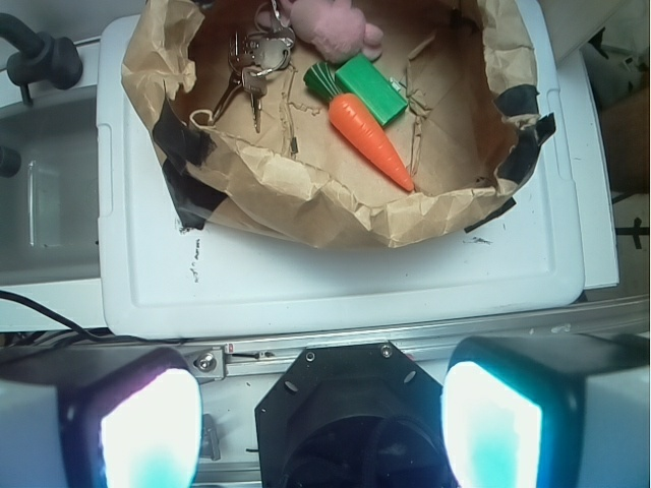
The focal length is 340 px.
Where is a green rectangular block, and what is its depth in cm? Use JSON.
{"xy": [358, 76], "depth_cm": 28.0}
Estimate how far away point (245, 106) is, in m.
0.291
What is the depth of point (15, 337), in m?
0.288
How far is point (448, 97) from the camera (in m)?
0.288
